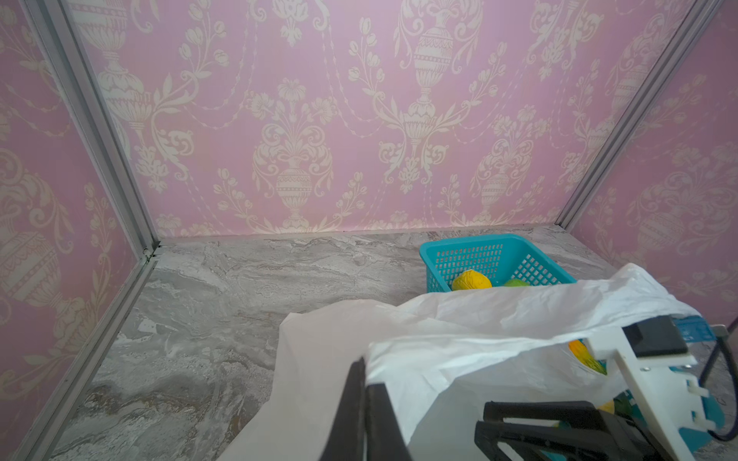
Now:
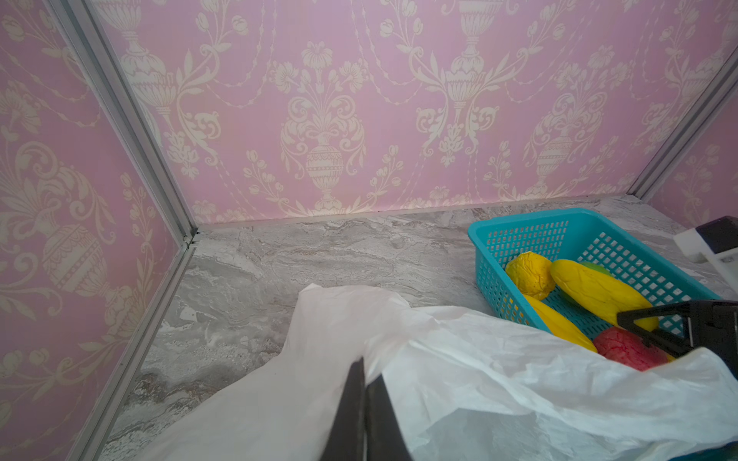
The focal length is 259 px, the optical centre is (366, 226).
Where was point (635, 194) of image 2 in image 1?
[561, 224]
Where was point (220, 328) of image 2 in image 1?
[181, 340]
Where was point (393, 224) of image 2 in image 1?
[356, 243]
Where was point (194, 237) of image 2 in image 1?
[155, 251]
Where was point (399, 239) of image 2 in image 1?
[361, 257]
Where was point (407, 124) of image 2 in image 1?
[371, 155]
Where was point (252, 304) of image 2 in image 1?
[215, 316]
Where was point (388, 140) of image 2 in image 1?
[354, 167]
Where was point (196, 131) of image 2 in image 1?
[168, 147]
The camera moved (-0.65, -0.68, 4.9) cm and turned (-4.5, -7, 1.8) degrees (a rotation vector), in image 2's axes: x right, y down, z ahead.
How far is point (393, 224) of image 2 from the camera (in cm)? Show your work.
Same point in image 1: (356, 243)
Lens distortion: small
Corrected for the turn = (356, 243) rotated by (4.5, 7, -1.8) degrees = (388, 222)
Disparity in x = 388 - 393 = -5 px, too small to triangulate
Estimated depth ≈ 59.7 cm
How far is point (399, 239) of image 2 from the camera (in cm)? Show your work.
Same point in image 1: (361, 257)
Lens distortion: small
Corrected for the turn = (361, 257) rotated by (4.5, 7, -1.8) degrees = (393, 236)
Disparity in x = 393 - 399 = -6 px, too small to triangulate
Estimated depth ≈ 55.9 cm
